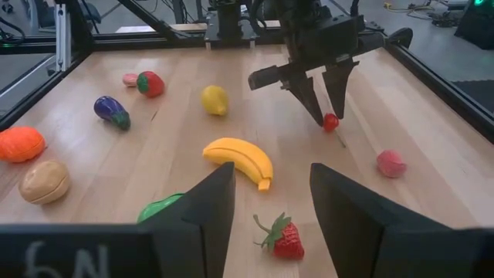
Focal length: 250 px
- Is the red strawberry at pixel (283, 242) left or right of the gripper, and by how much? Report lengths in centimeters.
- 2.3 cm to the right
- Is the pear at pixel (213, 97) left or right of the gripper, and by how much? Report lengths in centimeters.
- 6.1 cm to the left
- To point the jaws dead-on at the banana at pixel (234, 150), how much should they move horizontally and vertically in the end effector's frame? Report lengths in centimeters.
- 2.5 cm to the left and 6.4 cm down
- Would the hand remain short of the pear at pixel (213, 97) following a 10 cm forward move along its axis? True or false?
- true
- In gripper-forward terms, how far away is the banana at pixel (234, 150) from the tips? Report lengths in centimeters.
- 18.0 cm
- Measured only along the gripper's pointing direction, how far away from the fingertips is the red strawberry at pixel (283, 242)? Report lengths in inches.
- 3.0 in
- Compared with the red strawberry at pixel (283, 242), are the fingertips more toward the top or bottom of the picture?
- top
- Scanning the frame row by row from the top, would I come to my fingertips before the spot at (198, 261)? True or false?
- true
